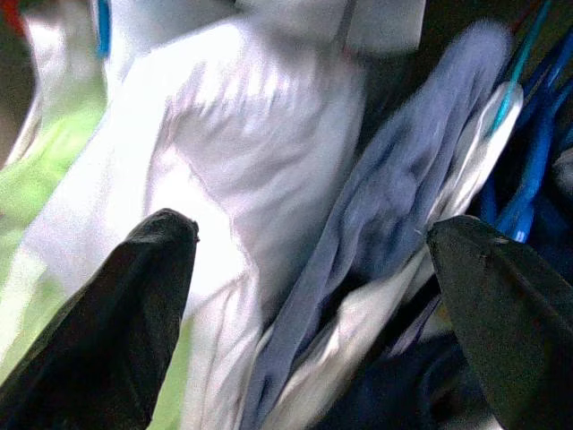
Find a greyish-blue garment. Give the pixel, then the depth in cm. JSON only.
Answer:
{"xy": [394, 197], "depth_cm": 18.6}

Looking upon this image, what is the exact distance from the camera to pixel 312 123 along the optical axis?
297 millimetres

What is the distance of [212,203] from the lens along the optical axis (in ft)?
0.72

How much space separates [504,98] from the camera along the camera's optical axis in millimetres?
174

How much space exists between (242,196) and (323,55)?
0.12 meters

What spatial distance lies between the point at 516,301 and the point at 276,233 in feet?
0.93

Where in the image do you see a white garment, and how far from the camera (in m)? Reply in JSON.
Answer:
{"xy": [241, 170], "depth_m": 0.268}

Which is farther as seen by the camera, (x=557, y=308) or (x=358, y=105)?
(x=358, y=105)

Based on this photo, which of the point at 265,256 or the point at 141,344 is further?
the point at 265,256

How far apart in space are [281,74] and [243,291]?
0.15 metres

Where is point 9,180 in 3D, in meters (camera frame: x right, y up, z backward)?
(-0.209, 0.023, -0.273)

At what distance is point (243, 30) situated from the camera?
207 mm

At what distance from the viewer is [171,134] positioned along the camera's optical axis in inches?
7.81

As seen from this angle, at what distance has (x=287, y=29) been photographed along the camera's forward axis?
0.719 ft

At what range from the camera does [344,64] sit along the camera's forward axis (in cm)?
27.6

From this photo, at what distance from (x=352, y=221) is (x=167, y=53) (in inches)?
5.12

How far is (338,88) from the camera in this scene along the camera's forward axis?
0.944 feet

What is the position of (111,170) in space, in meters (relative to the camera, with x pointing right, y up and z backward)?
(-0.098, 0.023, -0.203)
